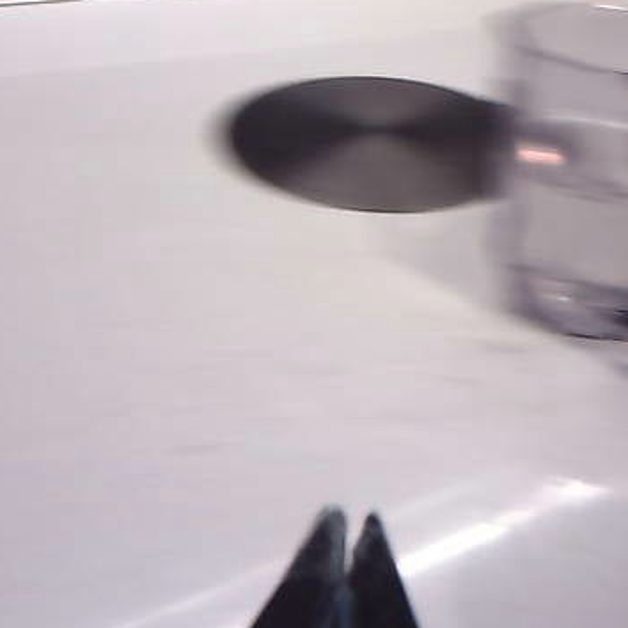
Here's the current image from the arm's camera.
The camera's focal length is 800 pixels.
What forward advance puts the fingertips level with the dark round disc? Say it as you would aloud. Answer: thirty-two centimetres
